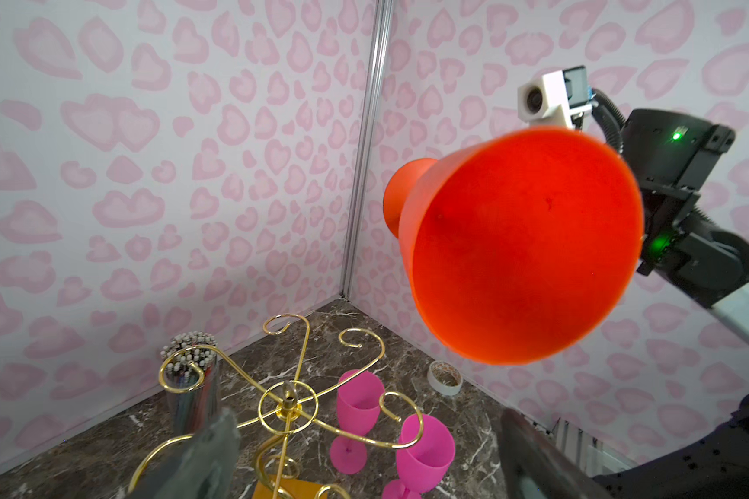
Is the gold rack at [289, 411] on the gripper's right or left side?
left

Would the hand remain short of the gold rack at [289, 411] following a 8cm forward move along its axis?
Yes.

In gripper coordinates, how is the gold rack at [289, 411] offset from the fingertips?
Left 6.8cm, down 16.0cm, forward 12.8cm.

